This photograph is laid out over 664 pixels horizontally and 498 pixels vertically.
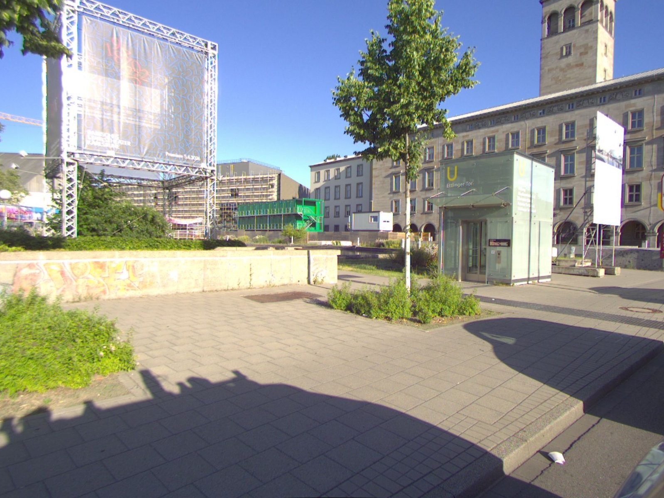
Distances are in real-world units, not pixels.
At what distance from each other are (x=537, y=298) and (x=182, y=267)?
8467 millimetres

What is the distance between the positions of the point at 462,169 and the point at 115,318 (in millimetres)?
12007

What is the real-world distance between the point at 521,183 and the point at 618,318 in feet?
21.6

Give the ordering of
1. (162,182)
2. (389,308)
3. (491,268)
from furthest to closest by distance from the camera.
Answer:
(162,182) > (491,268) > (389,308)

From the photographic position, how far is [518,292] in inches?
434

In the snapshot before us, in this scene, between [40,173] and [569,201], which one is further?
[569,201]

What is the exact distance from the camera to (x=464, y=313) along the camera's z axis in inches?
310

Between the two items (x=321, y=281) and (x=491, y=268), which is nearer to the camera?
(x=321, y=281)

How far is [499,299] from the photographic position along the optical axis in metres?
9.75

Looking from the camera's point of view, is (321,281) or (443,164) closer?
(321,281)

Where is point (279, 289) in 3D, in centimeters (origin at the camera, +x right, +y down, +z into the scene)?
(-126, 93, 995)

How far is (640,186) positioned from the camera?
5191 centimetres

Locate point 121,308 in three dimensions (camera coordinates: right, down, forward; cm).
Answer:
(-363, 99, 715)

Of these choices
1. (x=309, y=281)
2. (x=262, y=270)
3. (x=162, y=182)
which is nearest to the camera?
(x=262, y=270)

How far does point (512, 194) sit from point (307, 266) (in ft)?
23.3

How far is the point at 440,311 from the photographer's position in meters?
7.68

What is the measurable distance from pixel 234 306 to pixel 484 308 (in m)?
5.05

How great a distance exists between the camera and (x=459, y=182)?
48.0 ft

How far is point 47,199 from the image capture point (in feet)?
55.7

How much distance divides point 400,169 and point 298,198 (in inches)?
760

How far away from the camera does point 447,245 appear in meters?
15.1

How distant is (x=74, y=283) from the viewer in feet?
25.5

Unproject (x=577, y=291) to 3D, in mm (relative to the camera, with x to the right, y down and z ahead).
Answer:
(7078, 1177, 11848)
